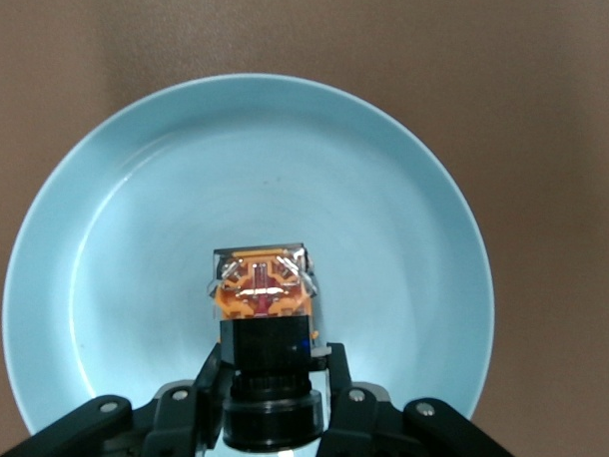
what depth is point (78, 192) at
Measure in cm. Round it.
15 cm
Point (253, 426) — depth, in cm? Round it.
12 cm
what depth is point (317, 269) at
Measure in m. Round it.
0.16 m
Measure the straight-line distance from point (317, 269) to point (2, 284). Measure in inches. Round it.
5 in
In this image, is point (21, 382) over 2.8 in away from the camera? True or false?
true
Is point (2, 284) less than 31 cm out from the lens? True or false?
true
